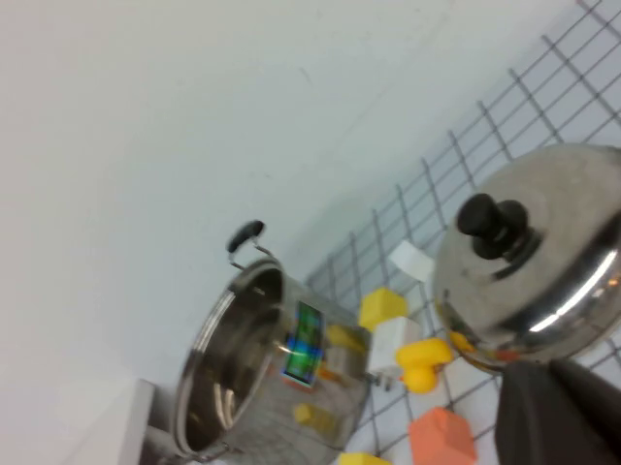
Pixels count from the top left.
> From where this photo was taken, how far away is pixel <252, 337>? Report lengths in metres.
approximately 0.752 meters
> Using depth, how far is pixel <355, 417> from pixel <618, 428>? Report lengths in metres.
approximately 0.538 meters
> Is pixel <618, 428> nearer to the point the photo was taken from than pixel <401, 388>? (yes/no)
yes
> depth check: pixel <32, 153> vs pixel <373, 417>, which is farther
pixel <32, 153>
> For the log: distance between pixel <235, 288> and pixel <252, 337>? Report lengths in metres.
approximately 0.068 meters
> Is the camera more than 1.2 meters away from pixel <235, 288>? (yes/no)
no
